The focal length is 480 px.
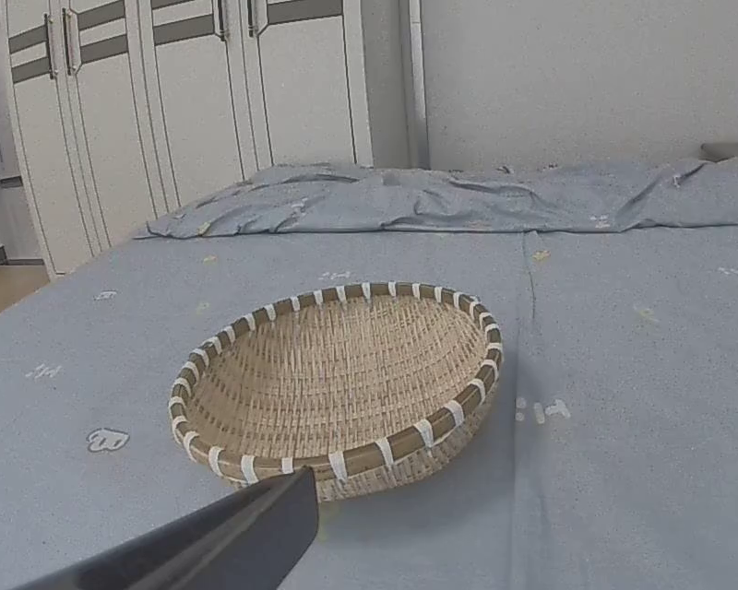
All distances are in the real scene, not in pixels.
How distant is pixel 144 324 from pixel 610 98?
1.710 meters

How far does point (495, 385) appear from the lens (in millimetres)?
348

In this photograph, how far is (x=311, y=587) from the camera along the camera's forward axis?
29.0 cm

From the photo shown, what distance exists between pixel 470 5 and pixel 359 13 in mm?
594

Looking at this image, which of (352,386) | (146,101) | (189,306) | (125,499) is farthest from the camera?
(146,101)

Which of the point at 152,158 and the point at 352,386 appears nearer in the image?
the point at 352,386

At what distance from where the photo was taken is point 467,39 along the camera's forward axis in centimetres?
165.8

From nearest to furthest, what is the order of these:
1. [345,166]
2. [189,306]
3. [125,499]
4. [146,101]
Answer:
[125,499]
[189,306]
[345,166]
[146,101]

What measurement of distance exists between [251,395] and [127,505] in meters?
0.145

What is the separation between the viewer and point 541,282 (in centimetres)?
63.1

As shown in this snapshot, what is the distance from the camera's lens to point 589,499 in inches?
11.86

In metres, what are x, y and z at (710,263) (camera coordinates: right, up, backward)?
(0.504, 0.039, -0.590)

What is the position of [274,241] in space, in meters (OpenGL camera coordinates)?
(-0.190, 0.104, -0.979)

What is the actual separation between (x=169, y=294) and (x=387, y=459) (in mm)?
619

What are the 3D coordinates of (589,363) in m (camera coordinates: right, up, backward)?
(0.216, -0.073, -0.444)

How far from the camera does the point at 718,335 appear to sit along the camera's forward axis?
1.417 feet

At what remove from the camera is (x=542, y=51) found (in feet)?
5.218

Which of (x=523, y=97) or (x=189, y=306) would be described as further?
(x=523, y=97)

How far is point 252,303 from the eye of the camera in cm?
71.4

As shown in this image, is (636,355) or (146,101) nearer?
(636,355)

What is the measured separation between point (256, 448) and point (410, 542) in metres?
0.160

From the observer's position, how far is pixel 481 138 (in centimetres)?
180.5

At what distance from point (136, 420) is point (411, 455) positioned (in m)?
0.330
